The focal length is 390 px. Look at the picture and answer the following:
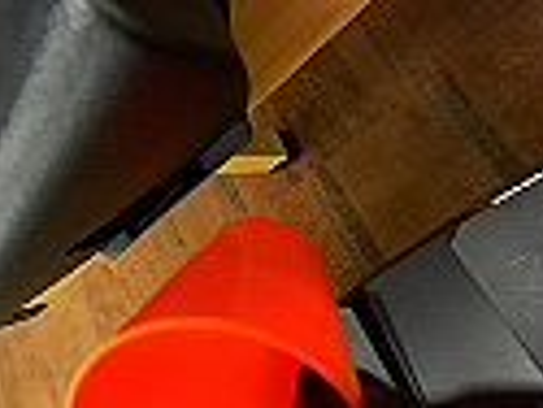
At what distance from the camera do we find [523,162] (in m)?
0.70

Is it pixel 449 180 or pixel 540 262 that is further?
pixel 449 180

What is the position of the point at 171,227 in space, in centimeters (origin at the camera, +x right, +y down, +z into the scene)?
(-34.9, 8.4, 137.6)

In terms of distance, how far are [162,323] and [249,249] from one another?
51 millimetres

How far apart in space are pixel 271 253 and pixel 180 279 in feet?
0.11

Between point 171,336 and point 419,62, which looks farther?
point 419,62

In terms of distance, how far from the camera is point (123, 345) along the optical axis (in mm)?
108

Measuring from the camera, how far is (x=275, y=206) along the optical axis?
1.06m

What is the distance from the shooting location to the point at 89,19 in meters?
0.09

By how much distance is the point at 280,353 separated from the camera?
0.14 m

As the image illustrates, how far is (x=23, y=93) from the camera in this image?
3.66 inches

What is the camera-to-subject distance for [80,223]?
5.95 inches

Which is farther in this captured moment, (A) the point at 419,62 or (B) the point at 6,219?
(A) the point at 419,62

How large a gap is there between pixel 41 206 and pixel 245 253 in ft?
0.22

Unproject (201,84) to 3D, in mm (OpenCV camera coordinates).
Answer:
(-26, -45, 146)

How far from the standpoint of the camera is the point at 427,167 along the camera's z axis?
0.80 metres

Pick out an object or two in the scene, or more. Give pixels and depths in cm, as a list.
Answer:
- orange bowl (223, 327): 9.7 cm

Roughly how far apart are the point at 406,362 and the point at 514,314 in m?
0.19
